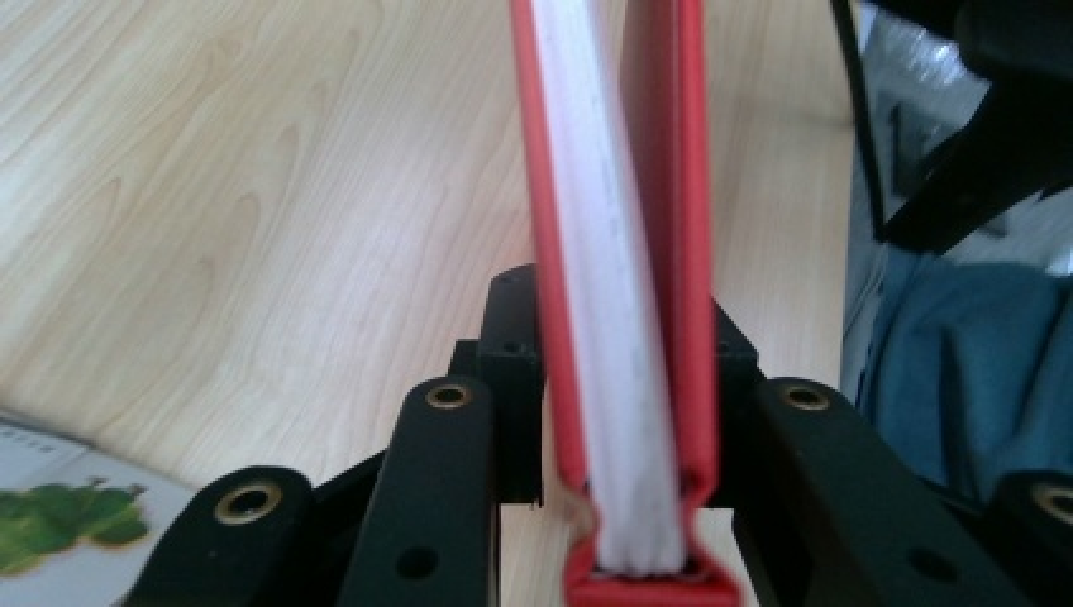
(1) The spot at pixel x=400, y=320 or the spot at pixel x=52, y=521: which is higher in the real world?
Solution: the spot at pixel x=52, y=521
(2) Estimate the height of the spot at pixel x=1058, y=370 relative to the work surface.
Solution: around 56 mm
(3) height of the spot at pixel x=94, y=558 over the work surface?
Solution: around 56 mm
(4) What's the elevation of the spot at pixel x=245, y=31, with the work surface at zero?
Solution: around 0 mm
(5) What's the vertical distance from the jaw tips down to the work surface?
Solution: around 176 mm
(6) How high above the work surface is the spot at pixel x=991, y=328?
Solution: around 35 mm
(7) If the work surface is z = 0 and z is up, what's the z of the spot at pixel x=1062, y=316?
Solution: around 57 mm
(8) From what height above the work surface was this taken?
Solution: around 276 mm
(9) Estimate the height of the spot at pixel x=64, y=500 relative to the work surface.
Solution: around 38 mm
